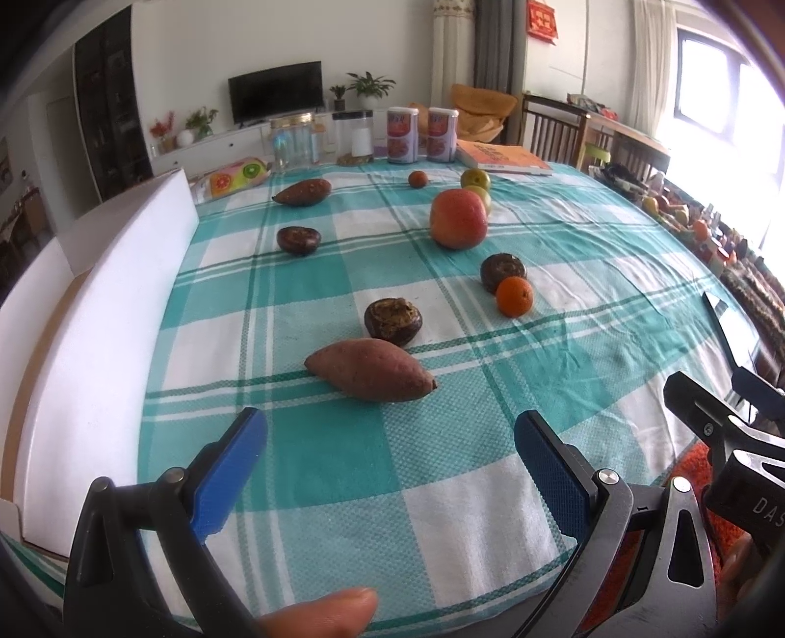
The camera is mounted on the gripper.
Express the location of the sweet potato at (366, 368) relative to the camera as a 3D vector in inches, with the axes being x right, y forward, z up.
(-0.5, 7.0, -1.0)
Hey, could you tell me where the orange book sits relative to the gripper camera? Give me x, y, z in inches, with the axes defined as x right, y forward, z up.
(8.7, 21.6, 13.9)
